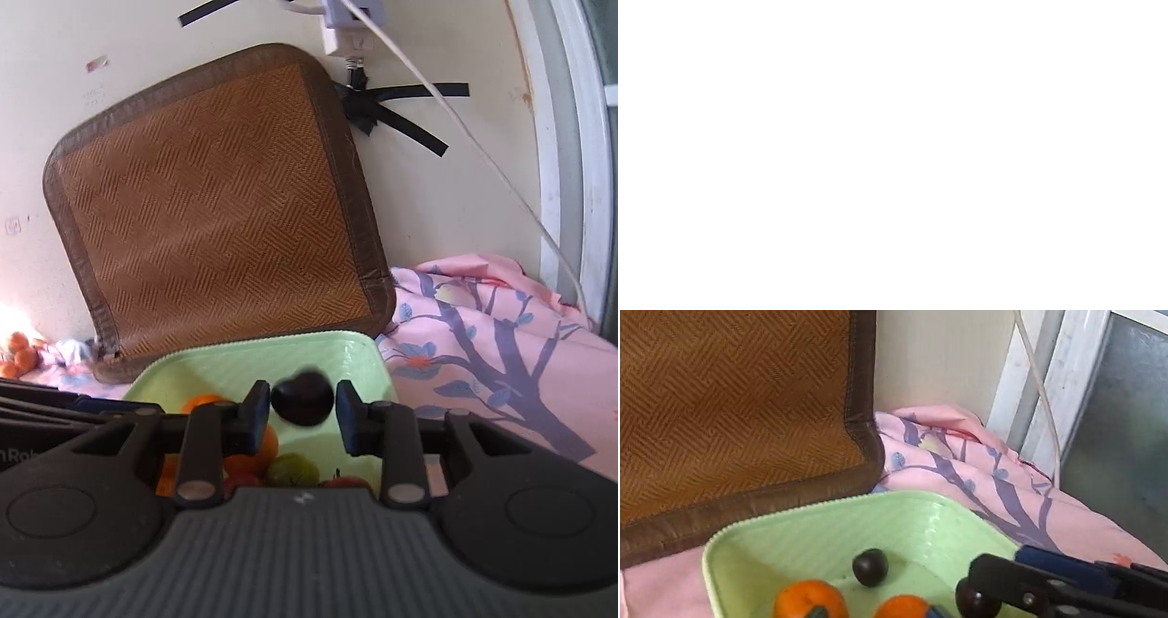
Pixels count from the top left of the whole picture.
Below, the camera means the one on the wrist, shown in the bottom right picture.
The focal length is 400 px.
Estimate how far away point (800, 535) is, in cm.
24.0
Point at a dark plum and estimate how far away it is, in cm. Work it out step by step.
Position in the image: (871, 567)
Opposite edges: (861, 552), (881, 584)
Size in the image = √((881 - 861)² + (584 - 552)²) = 38 px
Real size ≈ 2.5 cm
Distance from the camera = focal length × real size / size in the image = 400 × 2.5 / 38 = 26.3 cm
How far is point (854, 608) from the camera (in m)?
0.245
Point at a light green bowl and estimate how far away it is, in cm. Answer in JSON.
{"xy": [820, 523], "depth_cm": 24.5}
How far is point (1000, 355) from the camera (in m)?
0.523
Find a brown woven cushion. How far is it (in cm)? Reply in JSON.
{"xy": [660, 357], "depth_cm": 25.6}
